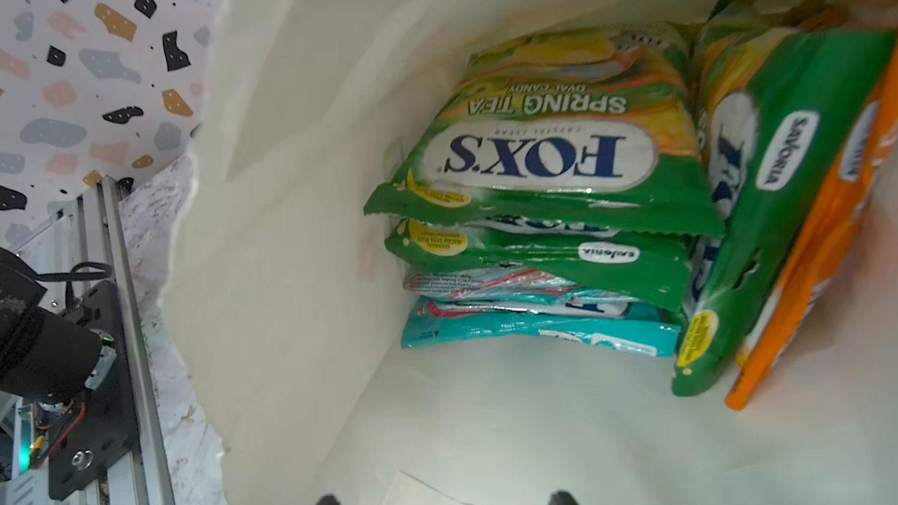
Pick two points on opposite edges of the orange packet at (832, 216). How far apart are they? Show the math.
Physical size ≈ 1.8 cm
Opposite edges: (812, 206), (858, 229)
Apparent size = √((858 - 812)² + (229 - 206)²) = 51 px
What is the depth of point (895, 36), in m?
0.13
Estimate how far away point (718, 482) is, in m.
0.20
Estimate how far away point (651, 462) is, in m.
0.22
